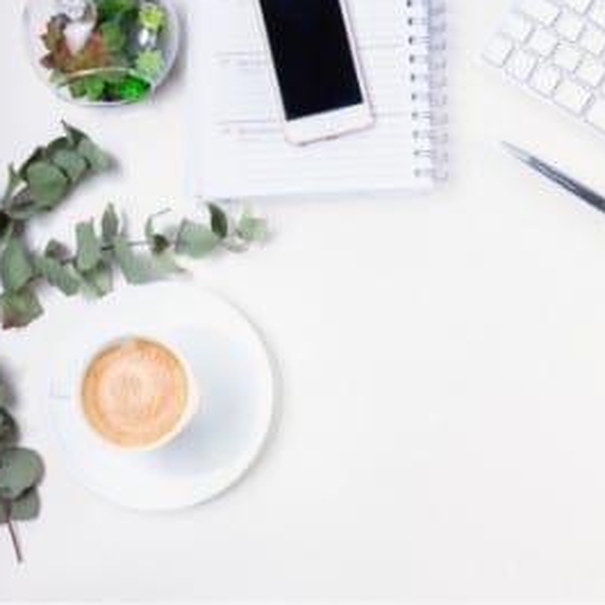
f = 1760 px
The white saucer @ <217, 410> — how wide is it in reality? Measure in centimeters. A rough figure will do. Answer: 15 centimeters.
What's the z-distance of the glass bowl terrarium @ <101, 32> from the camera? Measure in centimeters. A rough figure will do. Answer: 119 centimeters.
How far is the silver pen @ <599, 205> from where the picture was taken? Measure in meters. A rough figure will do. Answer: 1.17 meters.
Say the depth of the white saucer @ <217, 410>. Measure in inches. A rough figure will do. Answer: 46 inches.
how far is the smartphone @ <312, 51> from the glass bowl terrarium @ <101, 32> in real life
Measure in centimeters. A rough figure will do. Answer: 14 centimeters.
